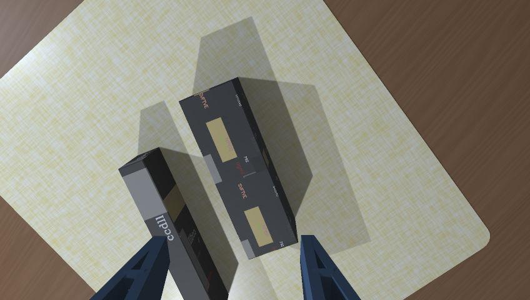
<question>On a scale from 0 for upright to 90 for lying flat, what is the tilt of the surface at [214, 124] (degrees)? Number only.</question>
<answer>90</answer>
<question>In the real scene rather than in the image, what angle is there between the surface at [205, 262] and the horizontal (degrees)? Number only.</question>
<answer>90</answer>
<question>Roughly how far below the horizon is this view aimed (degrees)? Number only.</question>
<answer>77</answer>
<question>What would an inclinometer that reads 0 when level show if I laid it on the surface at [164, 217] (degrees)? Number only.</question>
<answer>0</answer>
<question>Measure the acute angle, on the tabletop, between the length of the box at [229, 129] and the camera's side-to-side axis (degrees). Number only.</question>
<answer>68</answer>
